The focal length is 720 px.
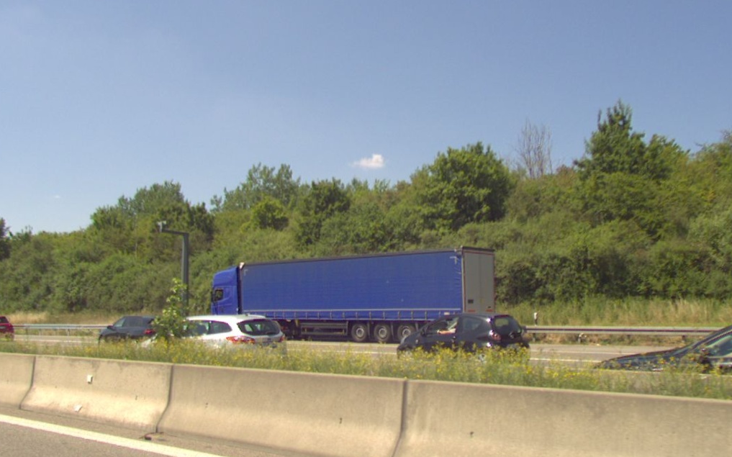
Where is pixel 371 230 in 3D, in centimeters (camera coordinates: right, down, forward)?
(36, 18, 5026)

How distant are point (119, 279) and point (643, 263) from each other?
44.1 metres

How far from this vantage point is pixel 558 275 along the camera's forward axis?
127 ft

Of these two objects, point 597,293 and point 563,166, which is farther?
point 563,166

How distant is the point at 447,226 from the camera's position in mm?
47030

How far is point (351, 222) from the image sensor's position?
5204 cm

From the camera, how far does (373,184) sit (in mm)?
67624

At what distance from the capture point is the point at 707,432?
493cm

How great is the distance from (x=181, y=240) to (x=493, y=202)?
26807 millimetres

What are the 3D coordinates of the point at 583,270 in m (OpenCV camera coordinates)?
(11.30, 2.17, 38.15)

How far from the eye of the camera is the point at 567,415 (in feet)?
18.1

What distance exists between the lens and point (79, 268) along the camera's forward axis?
6796 centimetres

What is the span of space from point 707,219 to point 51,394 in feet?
108

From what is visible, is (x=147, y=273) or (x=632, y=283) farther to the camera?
(x=147, y=273)

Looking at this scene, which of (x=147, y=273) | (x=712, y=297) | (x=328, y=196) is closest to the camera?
(x=712, y=297)

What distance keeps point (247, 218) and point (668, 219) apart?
39.7 m

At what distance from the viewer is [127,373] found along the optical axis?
9130 mm

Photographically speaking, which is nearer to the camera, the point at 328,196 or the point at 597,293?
the point at 597,293

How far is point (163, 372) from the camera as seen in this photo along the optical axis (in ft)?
28.3

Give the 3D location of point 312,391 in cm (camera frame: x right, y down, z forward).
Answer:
(-54, 160, 709)

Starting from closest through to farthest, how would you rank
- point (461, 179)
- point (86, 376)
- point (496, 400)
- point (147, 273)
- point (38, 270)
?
1. point (496, 400)
2. point (86, 376)
3. point (461, 179)
4. point (147, 273)
5. point (38, 270)

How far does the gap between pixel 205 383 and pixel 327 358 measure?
2471 mm

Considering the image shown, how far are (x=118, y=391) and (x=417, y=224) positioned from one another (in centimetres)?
4062
